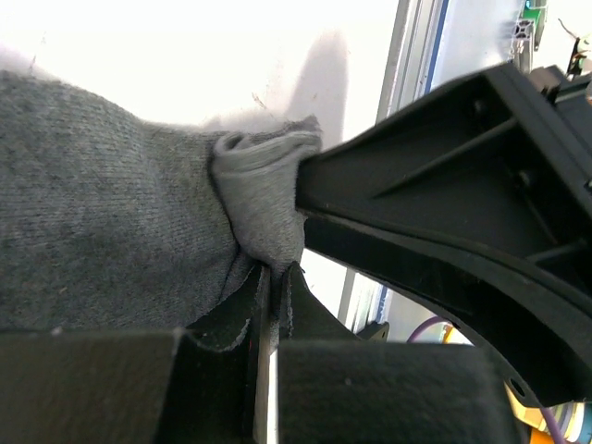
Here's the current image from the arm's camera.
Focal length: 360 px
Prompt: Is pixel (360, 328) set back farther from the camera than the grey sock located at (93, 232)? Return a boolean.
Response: True

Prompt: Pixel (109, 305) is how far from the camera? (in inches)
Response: 4.0

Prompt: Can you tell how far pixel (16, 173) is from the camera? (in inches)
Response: 3.0

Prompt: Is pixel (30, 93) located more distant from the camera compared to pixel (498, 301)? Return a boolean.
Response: False

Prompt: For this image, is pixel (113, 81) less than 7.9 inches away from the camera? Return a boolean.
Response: True

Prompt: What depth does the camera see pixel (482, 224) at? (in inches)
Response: 4.3

